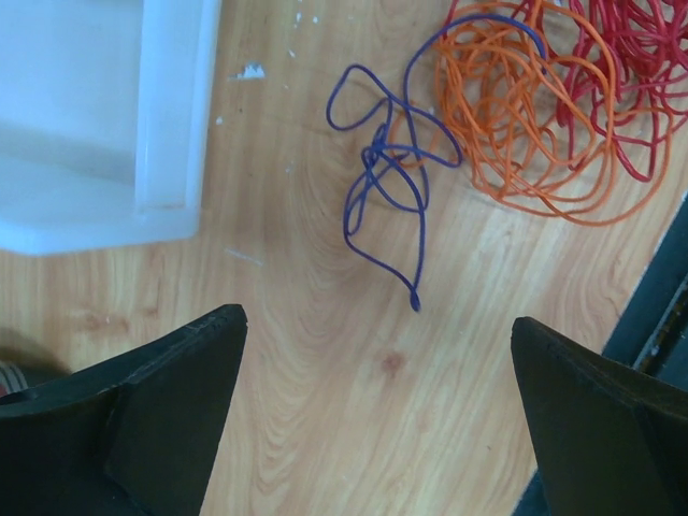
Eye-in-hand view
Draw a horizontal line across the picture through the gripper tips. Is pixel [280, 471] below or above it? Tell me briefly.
Pixel [280, 471] appears below the gripper tips in the picture.
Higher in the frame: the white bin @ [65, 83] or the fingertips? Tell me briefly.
The white bin @ [65, 83] is higher in the frame.
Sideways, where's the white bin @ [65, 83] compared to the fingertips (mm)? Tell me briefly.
About 150 mm left, I think.
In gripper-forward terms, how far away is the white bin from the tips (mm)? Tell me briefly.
120 mm from the fingertips.
